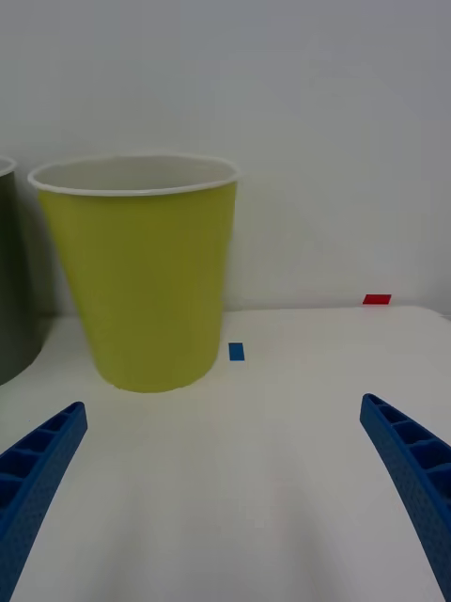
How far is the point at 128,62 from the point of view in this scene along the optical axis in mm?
397

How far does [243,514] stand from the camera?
0.30m

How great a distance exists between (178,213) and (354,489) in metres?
0.28

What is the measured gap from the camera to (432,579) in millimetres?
262

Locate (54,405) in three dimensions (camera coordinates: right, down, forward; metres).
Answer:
(-0.183, 0.113, 0.397)

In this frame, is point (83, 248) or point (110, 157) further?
point (110, 157)

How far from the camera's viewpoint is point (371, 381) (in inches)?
17.46

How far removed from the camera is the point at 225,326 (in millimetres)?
541

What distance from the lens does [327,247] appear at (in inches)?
21.49

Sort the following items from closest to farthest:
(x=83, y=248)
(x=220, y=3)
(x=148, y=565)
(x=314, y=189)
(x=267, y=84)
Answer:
(x=148, y=565) < (x=83, y=248) < (x=220, y=3) < (x=267, y=84) < (x=314, y=189)

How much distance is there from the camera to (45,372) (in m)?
0.45

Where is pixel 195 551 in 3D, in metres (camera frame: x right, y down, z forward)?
(-0.021, 0.187, 0.273)

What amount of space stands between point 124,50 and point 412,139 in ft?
1.20

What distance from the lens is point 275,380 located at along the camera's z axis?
44.1 centimetres

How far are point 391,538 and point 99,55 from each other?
53.2cm

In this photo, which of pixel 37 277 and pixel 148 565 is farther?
pixel 37 277

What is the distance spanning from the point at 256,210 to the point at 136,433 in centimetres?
31.9
